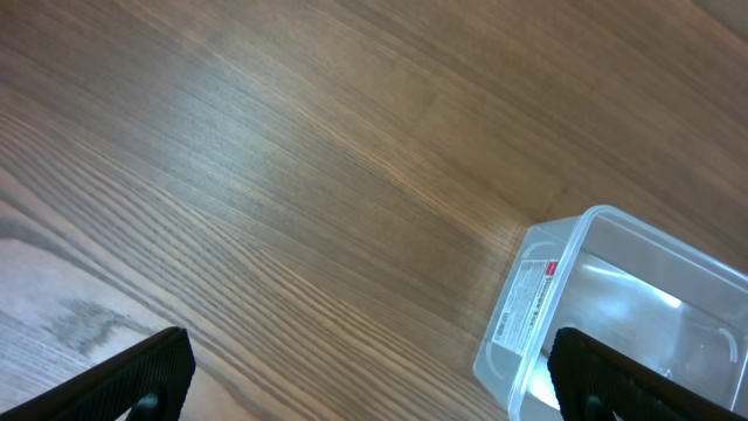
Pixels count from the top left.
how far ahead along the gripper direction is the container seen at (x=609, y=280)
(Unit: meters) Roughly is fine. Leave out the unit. 0.25
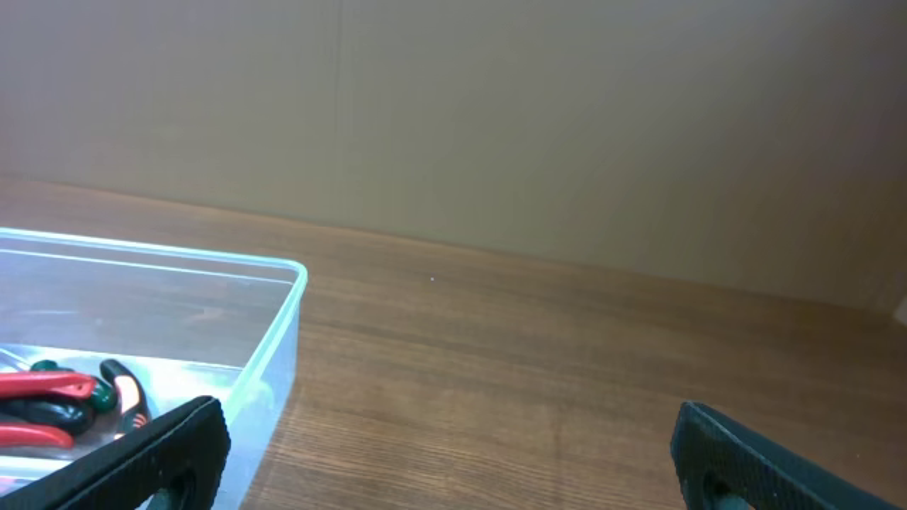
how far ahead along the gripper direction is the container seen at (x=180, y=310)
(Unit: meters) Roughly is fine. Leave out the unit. 0.22
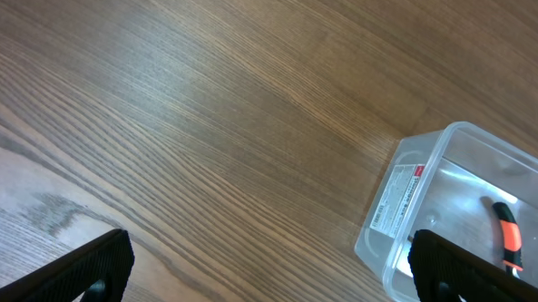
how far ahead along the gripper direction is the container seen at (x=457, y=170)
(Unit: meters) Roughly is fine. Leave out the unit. 0.26
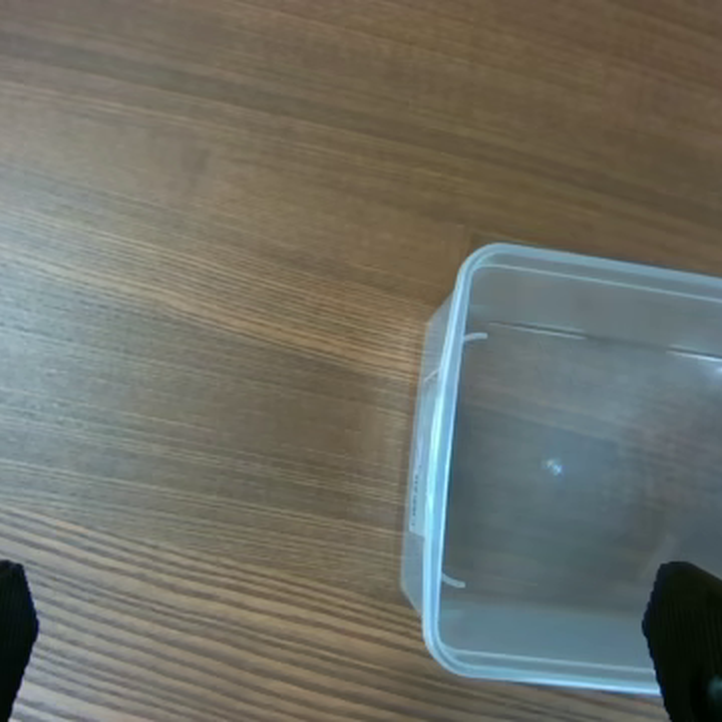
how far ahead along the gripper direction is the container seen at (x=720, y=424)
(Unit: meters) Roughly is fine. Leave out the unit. 0.27
